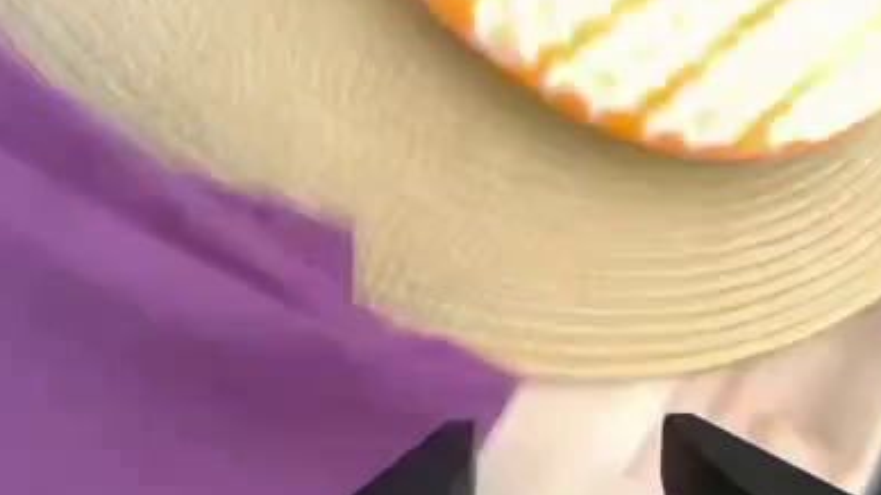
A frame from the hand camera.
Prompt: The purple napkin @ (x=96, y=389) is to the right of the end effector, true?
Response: No

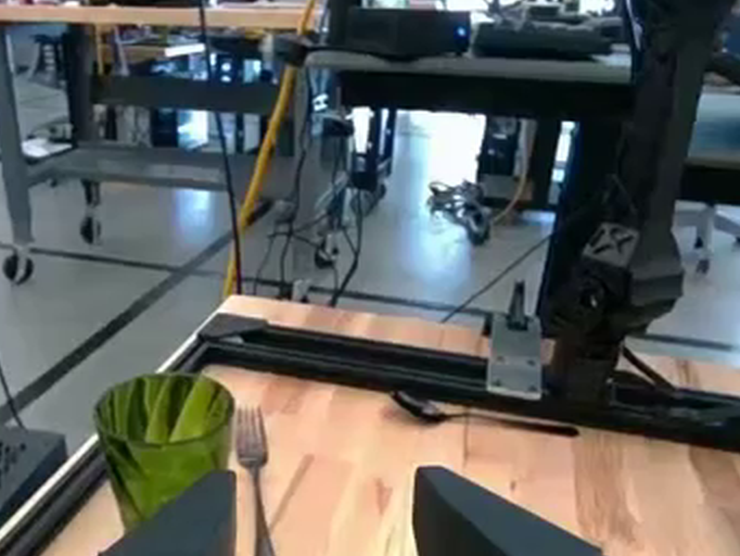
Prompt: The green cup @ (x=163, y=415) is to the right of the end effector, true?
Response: No

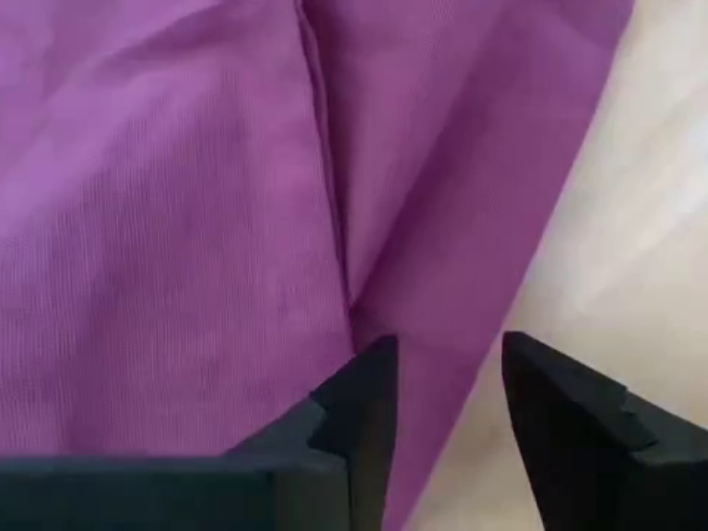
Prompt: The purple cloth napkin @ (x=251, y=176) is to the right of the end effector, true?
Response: No

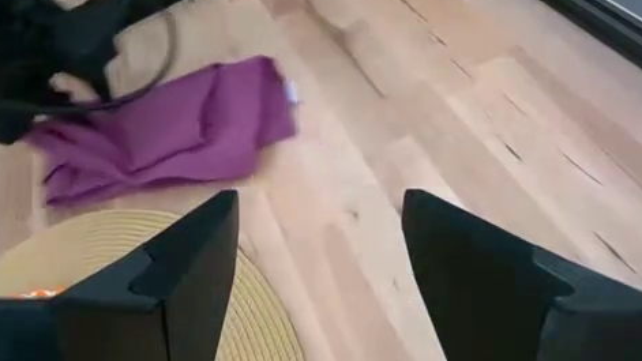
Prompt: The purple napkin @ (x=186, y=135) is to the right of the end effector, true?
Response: No

